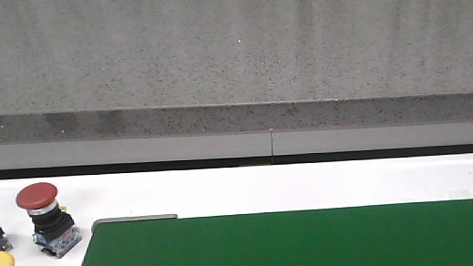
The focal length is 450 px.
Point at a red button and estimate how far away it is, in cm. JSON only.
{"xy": [35, 196], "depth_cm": 44.5}
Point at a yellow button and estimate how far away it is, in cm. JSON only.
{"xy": [6, 260], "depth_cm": 38.1}
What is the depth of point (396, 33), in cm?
69.0
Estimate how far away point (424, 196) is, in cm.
54.6
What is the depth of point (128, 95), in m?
0.554
